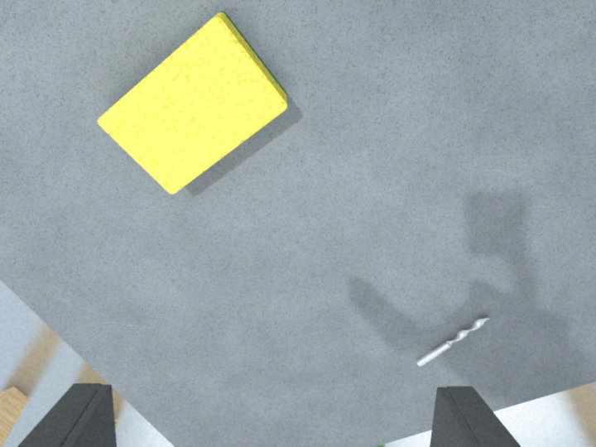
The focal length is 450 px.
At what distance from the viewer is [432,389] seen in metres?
0.49

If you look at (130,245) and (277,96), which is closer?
(277,96)

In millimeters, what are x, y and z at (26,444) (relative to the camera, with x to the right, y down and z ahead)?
(-53, 43, 87)

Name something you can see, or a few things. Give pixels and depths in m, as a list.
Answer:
- sponge [196,105]: 0.291 m

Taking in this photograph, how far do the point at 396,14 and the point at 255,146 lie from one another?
5.25 inches

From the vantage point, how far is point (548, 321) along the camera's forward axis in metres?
0.45

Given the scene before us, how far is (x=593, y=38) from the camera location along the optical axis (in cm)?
30.8

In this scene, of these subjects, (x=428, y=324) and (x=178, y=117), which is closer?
(x=178, y=117)

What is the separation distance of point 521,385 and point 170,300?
388 millimetres

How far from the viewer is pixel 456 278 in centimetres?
41.4

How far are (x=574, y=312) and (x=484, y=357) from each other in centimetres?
9.7

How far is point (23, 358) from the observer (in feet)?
4.66

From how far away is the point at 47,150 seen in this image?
337mm

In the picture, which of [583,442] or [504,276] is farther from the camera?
[583,442]

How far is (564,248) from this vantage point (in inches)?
15.77

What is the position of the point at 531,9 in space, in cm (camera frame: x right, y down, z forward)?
(15.5, -14.2, 29.8)

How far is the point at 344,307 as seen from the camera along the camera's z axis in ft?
1.40

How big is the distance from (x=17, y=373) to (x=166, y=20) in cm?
154.9
